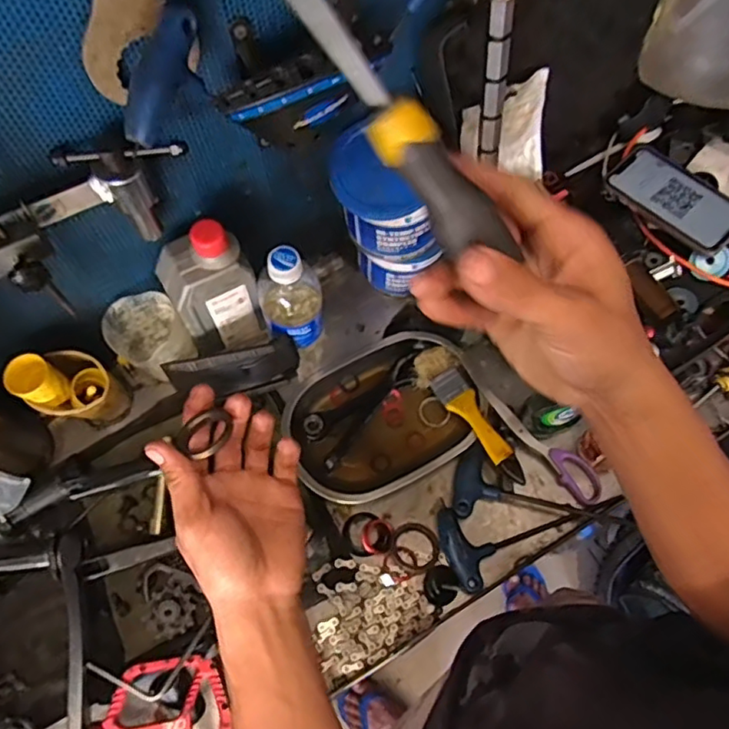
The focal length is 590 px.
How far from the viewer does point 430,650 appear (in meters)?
1.28

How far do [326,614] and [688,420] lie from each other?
392mm

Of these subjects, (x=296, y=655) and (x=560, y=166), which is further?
(x=560, y=166)

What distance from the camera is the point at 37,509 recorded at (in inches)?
23.15

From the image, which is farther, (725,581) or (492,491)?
(492,491)

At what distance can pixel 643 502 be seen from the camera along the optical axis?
1.188ft

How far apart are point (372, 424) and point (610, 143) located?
0.45 metres

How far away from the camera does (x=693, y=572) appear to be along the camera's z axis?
362 millimetres

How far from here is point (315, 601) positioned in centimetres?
57.5

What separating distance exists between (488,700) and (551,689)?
0.07 meters

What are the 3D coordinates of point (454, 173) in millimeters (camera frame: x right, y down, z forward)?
(42, -86, 275)

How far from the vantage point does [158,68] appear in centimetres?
38.9

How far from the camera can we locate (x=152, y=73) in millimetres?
389

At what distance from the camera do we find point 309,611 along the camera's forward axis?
0.57m

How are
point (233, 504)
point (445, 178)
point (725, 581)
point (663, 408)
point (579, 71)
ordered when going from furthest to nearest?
point (579, 71), point (233, 504), point (725, 581), point (663, 408), point (445, 178)

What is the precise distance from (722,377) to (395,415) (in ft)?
1.22

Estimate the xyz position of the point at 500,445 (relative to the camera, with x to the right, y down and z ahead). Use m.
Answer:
(0.141, 0.085, 0.600)

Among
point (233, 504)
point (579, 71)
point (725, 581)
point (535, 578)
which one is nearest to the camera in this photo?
point (725, 581)

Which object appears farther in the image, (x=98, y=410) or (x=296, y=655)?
(x=98, y=410)

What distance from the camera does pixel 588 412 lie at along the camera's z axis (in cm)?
34.0

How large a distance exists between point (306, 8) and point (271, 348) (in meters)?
0.39

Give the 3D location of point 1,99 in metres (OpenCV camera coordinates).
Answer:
(-0.235, -0.171, 0.417)
